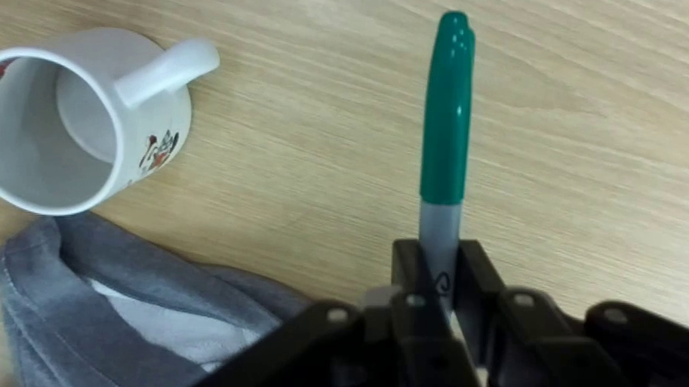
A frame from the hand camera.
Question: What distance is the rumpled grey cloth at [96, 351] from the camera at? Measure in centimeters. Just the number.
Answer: 40.8

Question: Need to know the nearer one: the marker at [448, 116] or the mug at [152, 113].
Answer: marker

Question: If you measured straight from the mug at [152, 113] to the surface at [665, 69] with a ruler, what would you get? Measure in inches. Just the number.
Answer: 12.3

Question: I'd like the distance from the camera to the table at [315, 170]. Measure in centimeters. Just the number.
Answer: 38.3

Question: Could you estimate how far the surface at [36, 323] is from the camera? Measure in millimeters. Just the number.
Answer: 404

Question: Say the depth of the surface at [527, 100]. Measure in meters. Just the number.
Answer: 0.363

